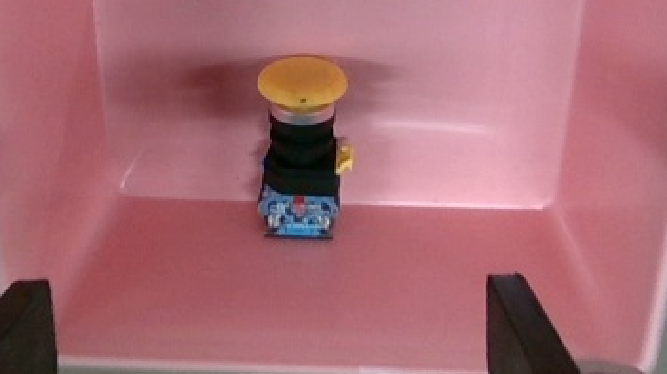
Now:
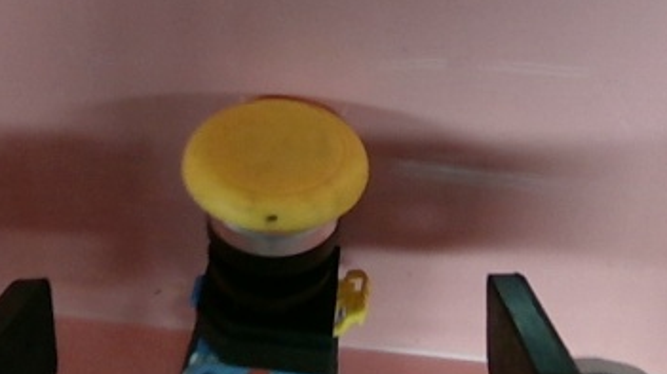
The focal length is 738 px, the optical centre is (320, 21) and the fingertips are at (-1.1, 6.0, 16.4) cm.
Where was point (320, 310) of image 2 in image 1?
[329, 159]
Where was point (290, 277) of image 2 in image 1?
[313, 139]
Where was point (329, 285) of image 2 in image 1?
[333, 145]
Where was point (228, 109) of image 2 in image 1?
[274, 62]
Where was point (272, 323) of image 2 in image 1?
[305, 166]
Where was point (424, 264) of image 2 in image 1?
[382, 145]
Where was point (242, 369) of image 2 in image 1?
[290, 196]
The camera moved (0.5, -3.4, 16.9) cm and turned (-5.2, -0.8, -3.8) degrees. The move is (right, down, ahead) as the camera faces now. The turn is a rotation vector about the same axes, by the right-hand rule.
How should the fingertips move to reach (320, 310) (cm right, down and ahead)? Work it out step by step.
Match in image 1: (329, 159)
Lens distortion: small
Corrected for the turn = (329, 159) rotated by (5.2, 0.8, 3.8) degrees = (332, 91)
Shift in y = 91 - 310 = -219 px
Pixels from centre = 91 - 21 = 70 px
Depth = (focal length * move down - pixels from centre * move ahead) / shift = (738 * (-3.4) - 70 * 16.9) / (-219) = (-2509.2 - 1183) / (-219) = -3692.2 / (-219) = 16.9 cm
Right of the camera = (x - centre x) * depth / focal length = (320 - 320) * 16.9 / 738 = 0.0 cm
Down from the camera = (y - centre y) * depth / focal length = (310 - 21) * 16.9 / 738 = 6.6 cm
Offset = (right, down, depth) - fingertips = (0.0, 6.6, 16.9) - (-1.1, 6.0, 16.4) = (1.1, 0.6, 0.5) cm
If I closed now, would that point be between the fingertips? yes
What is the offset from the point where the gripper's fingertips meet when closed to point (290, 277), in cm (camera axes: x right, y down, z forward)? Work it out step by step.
Match in image 1: (313, 139)
Lens distortion: small
Corrected for the turn = (313, 139) rotated by (5.2, 0.8, 3.8) degrees = (318, 71)
Shift in y = 71 - 277 = -206 px
Pixels from centre = 71 - 21 = 50 px
Depth = (focal length * move down - pixels from centre * move ahead) / shift = (738 * (-3.4) - 50 * 16.9) / (-206) = (-2509.2 - 845) / (-206) = -3354.2 / (-206) = 16.3 cm
Right of the camera = (x - centre x) * depth / focal length = (290 - 320) * 16.3 / 738 = -0.7 cm
Down from the camera = (y - centre y) * depth / focal length = (277 - 21) * 16.3 / 738 = 5.7 cm
Offset = (right, down, depth) - fingertips = (-0.7, 5.7, 16.3) - (-1.1, 6.0, 16.4) = (0.4, -0.3, -0.1) cm
If I closed now, would that point be between the fingertips? yes
